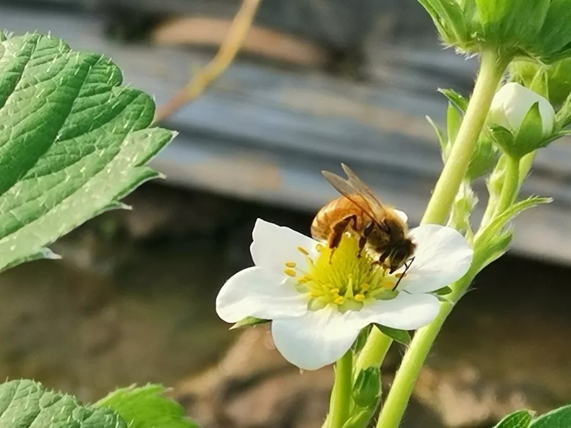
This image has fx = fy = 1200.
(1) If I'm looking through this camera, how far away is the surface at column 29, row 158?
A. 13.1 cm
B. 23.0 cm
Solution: A.
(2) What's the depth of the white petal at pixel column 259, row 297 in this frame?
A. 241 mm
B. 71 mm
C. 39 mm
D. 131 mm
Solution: D.
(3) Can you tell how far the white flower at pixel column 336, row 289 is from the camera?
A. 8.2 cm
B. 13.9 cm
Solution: B.
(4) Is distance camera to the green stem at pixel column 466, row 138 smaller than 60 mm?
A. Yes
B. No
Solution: B.
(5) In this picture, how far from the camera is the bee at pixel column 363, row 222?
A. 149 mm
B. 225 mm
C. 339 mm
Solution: A.
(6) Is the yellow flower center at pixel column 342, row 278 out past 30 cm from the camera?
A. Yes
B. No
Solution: B.
